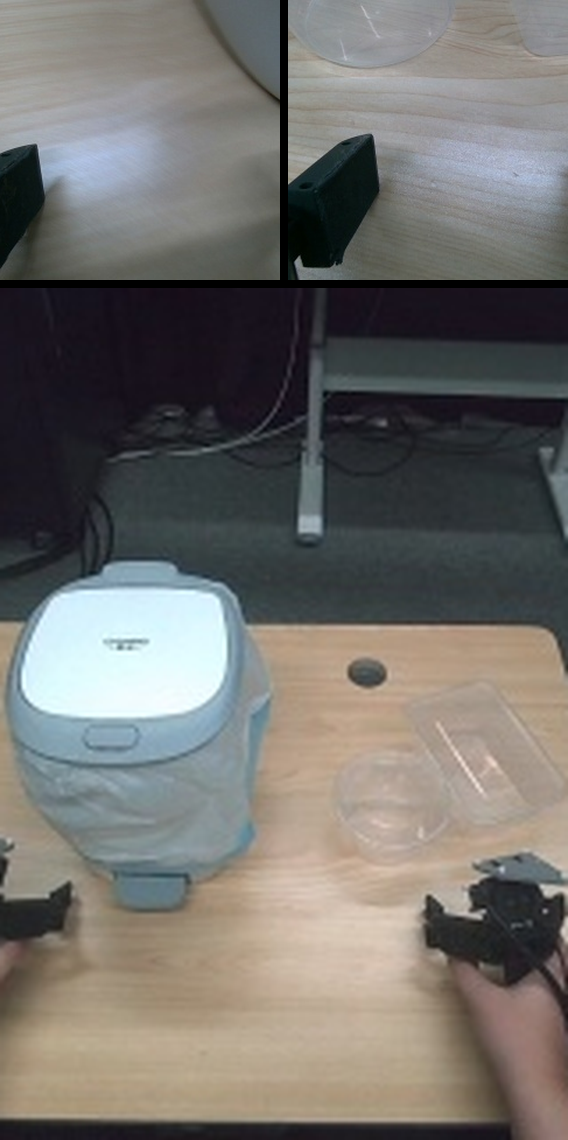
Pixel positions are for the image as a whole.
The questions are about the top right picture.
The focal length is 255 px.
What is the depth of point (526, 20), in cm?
14.5
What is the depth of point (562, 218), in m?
0.095
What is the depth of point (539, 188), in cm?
10.1
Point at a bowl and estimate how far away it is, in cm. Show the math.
Position in the image: (371, 29)
Edge pixels: (293, 33), (443, 33)
Apparent size = 443 - 293 = 150 px
True size ~ 8.4 cm
Depth = focal length * true size / apparent size = 255 * 8.4 / 150 = 14.3 cm
